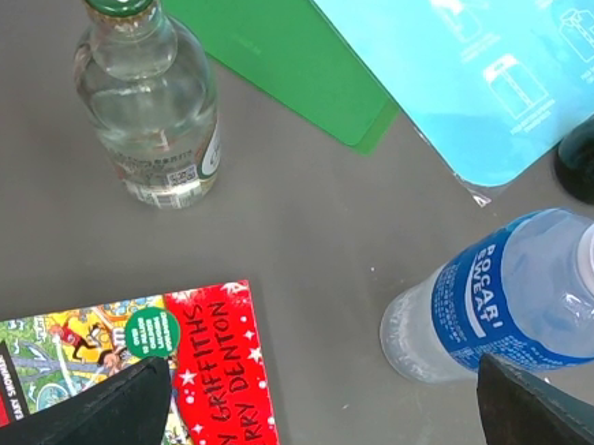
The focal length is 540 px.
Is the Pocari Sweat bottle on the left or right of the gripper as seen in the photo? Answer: Right
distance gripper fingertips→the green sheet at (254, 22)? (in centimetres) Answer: Approximately 31.9 cm
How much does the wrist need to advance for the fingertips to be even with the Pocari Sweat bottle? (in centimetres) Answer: Approximately 4.0 cm
